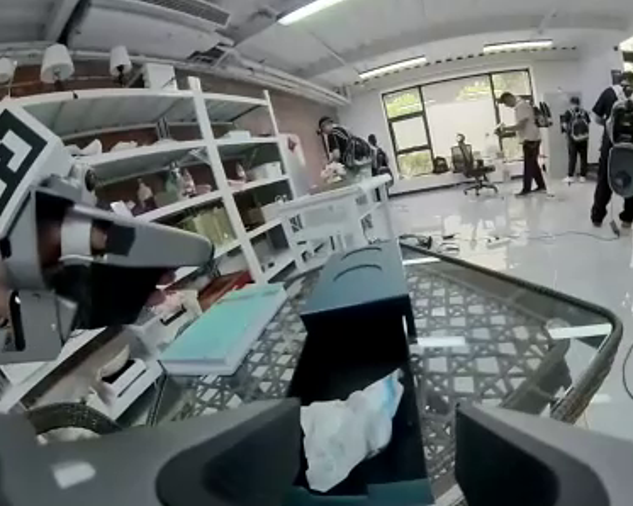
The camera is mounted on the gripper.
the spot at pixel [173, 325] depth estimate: 1.50 m
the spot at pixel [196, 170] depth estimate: 2.64 m
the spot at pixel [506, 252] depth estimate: 1.73 m
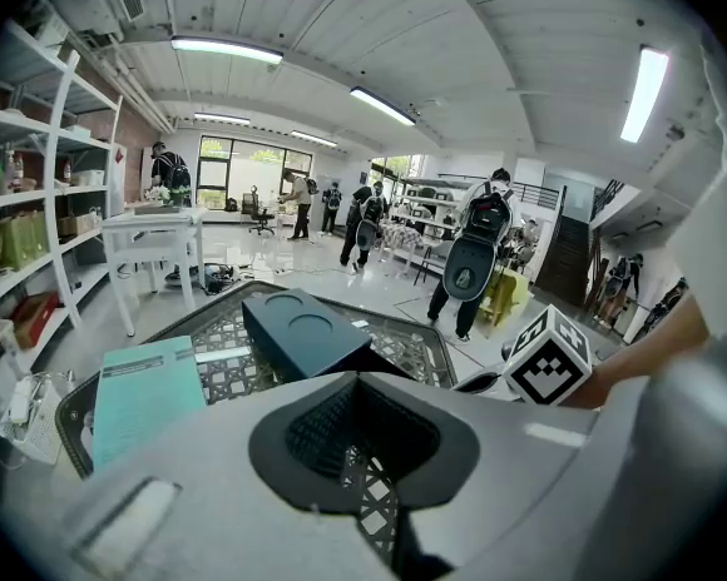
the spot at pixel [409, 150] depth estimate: 3.94 m
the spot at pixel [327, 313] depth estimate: 0.38 m
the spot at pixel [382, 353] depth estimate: 0.44 m
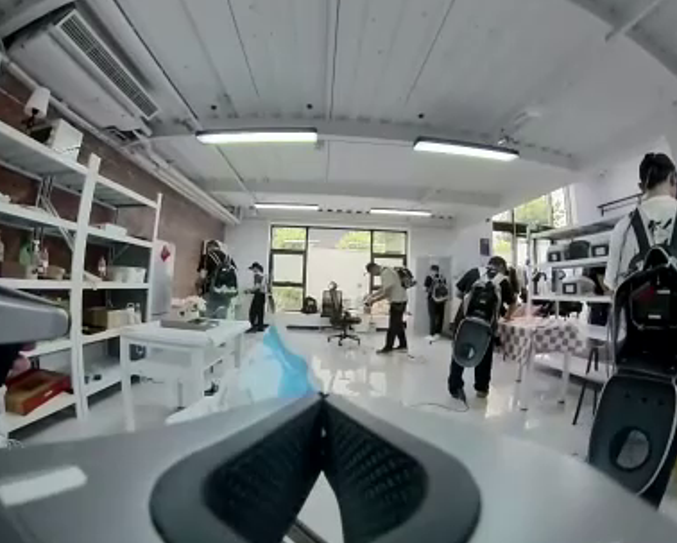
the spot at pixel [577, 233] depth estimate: 2.85 m
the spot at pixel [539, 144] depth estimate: 2.72 m
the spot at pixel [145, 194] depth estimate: 3.13 m
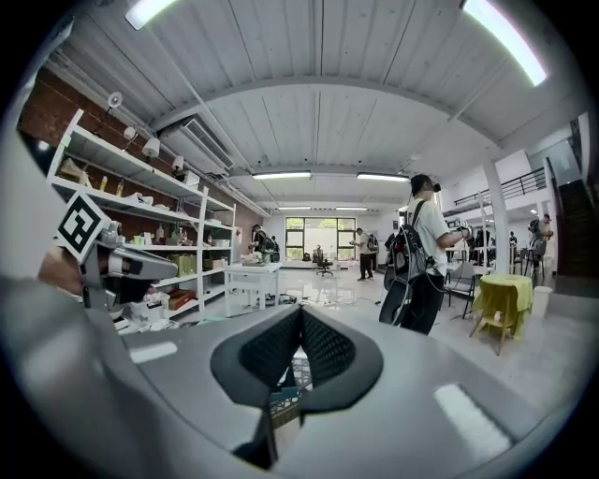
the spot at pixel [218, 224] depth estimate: 2.39 m
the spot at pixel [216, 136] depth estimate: 1.87 m
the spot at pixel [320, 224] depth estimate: 5.38 m
